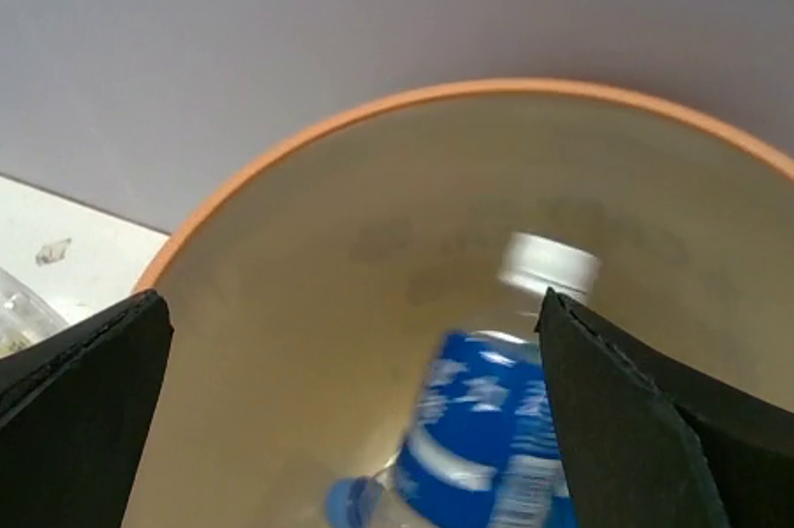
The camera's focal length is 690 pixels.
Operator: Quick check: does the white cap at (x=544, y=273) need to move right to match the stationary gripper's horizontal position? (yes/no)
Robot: no
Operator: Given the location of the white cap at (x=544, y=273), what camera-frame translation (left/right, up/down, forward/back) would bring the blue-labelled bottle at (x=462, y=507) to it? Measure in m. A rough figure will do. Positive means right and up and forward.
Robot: (+0.04, +0.08, +0.02)
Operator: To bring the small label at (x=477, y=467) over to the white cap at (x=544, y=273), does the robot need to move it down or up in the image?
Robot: up
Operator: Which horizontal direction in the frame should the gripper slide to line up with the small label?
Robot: right
